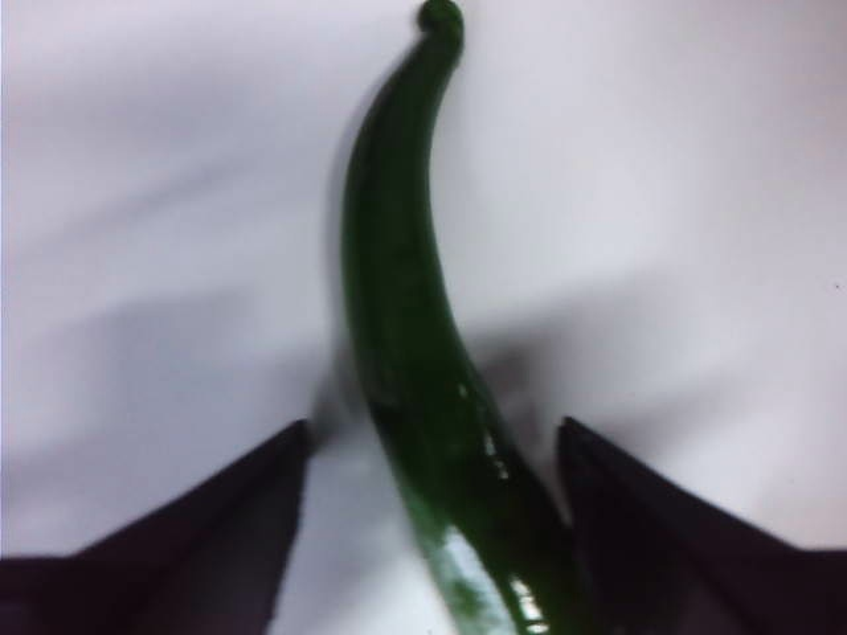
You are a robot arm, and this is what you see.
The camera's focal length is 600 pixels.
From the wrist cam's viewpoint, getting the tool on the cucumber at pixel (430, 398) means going up.
